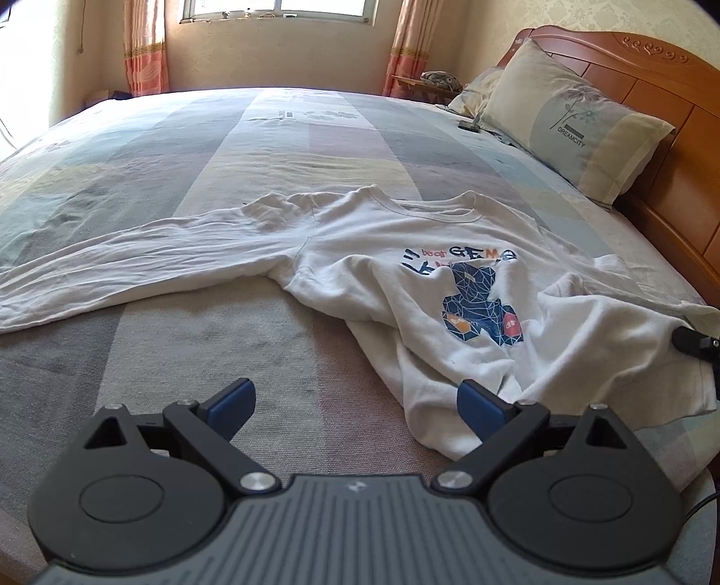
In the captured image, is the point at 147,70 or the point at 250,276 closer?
the point at 250,276

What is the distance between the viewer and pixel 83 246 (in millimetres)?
294

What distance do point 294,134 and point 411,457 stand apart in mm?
649

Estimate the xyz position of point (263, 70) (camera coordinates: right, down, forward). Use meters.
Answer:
(-0.654, -1.646, 1.887)

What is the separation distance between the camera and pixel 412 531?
47 mm

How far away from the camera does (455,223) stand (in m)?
0.435

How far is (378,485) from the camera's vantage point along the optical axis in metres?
0.059

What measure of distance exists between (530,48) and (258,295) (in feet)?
4.114

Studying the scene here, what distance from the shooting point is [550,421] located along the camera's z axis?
0.084 m

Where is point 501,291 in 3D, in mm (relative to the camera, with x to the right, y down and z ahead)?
(148, -13, 319)

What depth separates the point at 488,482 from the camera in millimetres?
60

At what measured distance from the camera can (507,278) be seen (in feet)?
1.075

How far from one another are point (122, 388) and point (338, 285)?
0.631ft

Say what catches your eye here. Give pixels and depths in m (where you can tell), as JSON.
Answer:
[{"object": "wooden headboard", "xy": [666, 113]}, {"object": "pastel patchwork sheet", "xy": [180, 360], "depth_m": 0.225}, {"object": "pale printed pillow", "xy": [572, 122], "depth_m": 0.706}, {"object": "white long-sleeved cotton sweatshirt", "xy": [360, 279], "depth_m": 0.276}]

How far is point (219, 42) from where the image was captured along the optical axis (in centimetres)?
167.0

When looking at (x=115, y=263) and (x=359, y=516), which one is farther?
(x=115, y=263)

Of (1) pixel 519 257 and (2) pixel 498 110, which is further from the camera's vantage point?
(2) pixel 498 110

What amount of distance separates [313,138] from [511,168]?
1.594 feet
